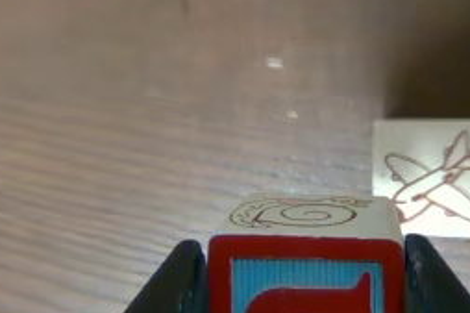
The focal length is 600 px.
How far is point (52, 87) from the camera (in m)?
0.22
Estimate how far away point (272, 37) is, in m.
0.20
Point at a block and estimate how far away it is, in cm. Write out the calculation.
Position in the image: (304, 250)
Edges: (211, 300), (402, 300)
Size in pixels = 402 − 211 = 191 px
Actual size ≈ 2.5 cm
Depth = focal length × actual size ÷ size in pixels = 600 × 2.5 ÷ 191 = 7.9 cm
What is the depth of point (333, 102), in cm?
19.3
